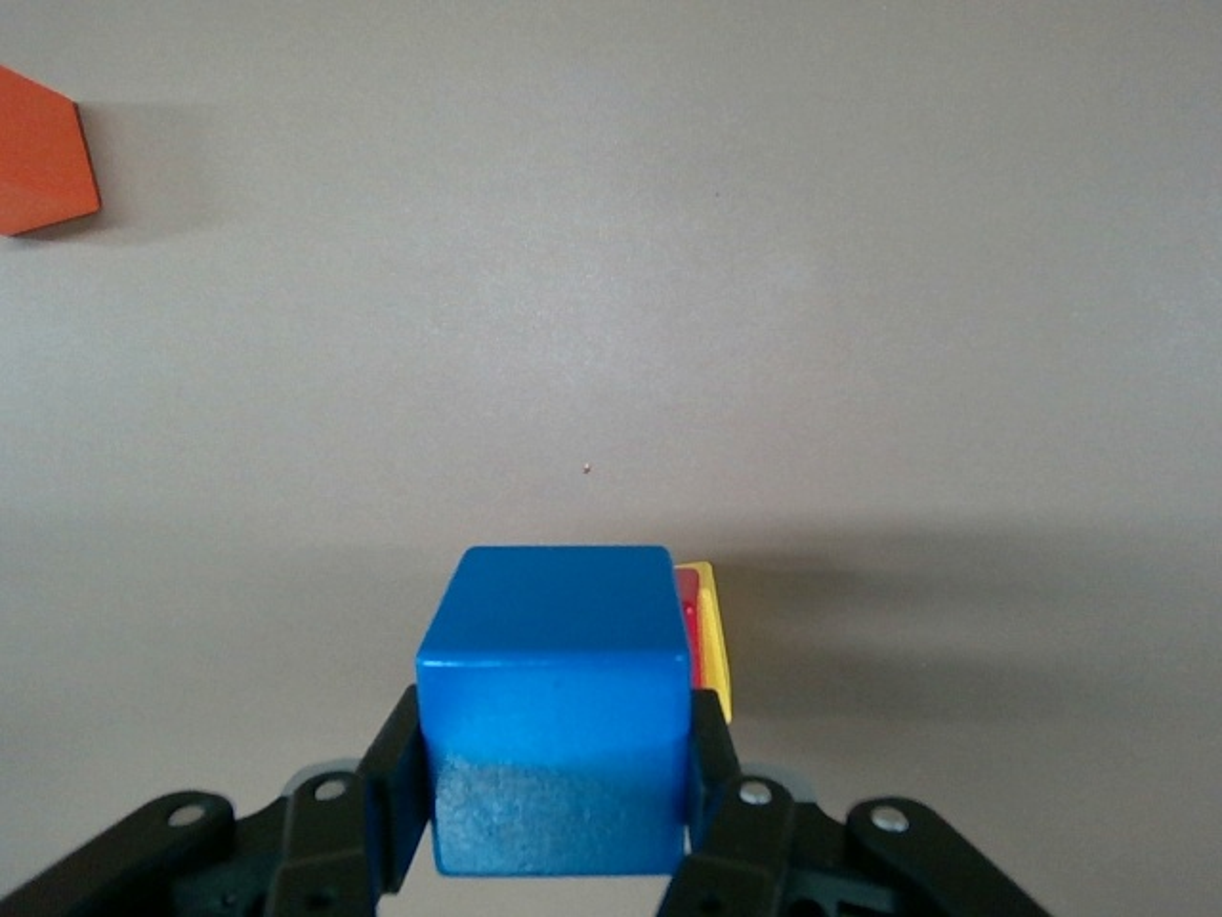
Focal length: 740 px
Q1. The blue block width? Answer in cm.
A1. 4.8cm

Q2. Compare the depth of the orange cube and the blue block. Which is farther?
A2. the orange cube

